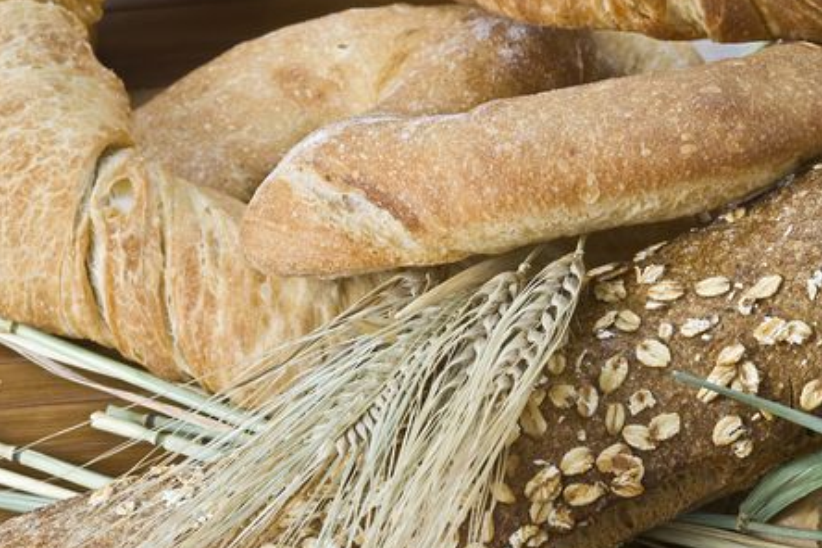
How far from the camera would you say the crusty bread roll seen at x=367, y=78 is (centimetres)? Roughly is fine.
75 cm
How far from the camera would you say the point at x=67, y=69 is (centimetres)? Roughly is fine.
72 cm
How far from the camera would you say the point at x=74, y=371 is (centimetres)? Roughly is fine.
71 cm
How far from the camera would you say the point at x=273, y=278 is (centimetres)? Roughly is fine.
68 cm
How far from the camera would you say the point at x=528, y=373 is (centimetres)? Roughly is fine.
60 cm
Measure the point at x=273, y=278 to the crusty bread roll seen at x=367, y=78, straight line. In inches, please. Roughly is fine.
4 in
